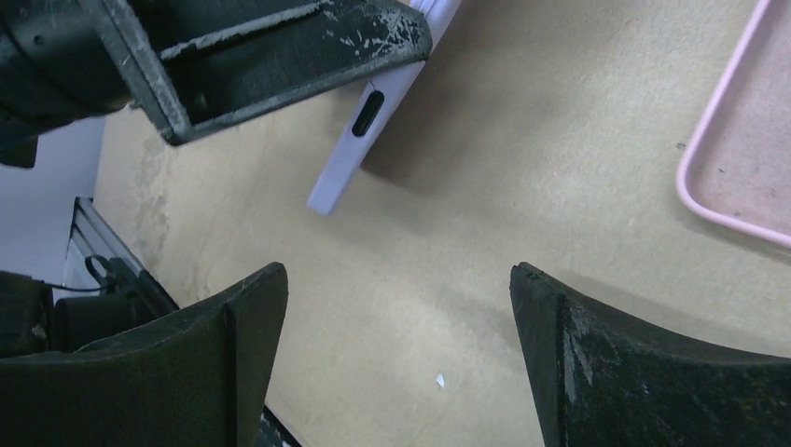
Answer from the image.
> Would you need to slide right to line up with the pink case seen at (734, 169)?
Yes
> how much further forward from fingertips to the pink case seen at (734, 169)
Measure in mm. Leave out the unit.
13
